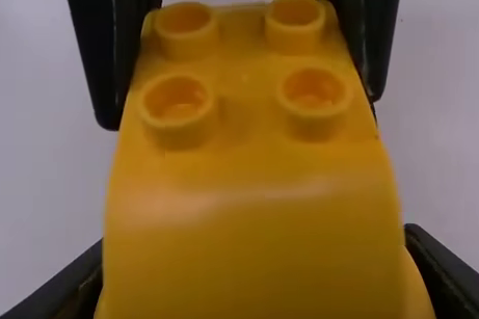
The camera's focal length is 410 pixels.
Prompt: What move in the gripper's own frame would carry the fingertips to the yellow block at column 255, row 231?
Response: 0.2 cm to the left, 3.4 cm up and 3.0 cm back.

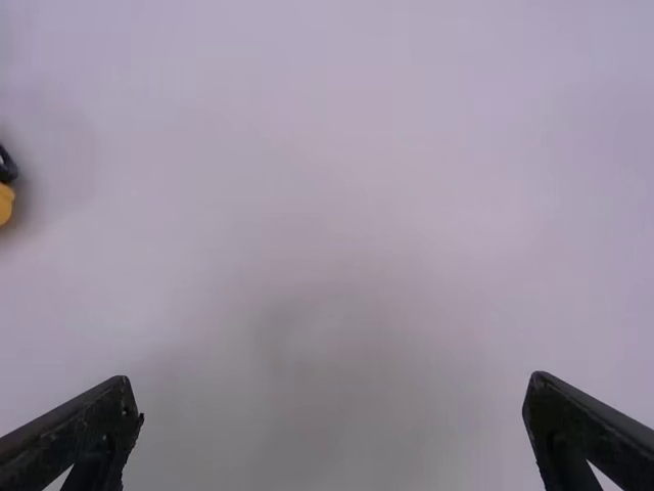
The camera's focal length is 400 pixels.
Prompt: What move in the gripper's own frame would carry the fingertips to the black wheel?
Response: 9.9 cm to the left, 4.2 cm up and 4.9 cm forward.

